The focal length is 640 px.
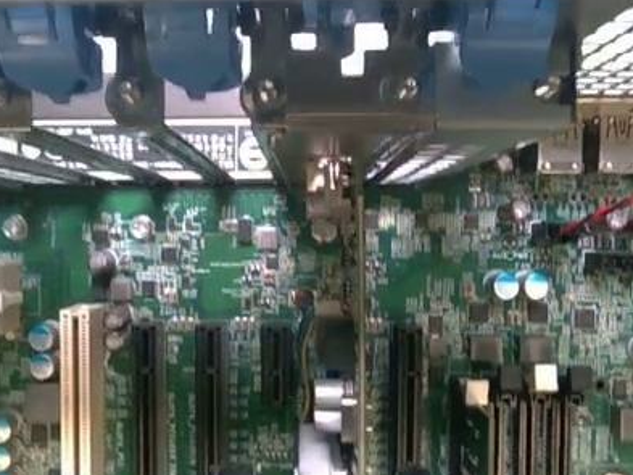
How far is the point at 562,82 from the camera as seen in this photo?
3.74 inches

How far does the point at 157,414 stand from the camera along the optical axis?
0.659 ft

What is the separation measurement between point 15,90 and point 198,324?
0.116 metres

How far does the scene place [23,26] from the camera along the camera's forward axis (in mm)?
79

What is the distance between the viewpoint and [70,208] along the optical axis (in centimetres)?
20.1

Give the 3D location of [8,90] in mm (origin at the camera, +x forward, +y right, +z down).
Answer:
(92, -46, -22)

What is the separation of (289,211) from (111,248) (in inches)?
2.31

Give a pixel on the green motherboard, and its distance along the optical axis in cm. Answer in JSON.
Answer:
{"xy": [484, 337], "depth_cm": 20.3}

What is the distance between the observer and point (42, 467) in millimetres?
200

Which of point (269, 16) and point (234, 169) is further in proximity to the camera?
point (234, 169)

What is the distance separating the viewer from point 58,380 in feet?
0.651

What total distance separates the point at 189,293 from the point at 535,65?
0.467 feet

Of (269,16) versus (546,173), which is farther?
(546,173)

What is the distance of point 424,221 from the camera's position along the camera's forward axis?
0.205 metres

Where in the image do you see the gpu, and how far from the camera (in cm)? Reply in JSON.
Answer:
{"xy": [329, 419], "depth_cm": 14.2}

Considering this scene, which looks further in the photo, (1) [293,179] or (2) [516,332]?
(2) [516,332]

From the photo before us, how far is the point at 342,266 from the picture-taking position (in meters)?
0.204

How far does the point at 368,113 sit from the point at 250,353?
12.5cm

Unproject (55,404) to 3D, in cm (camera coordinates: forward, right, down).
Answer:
(19.8, -8.4, 5.4)
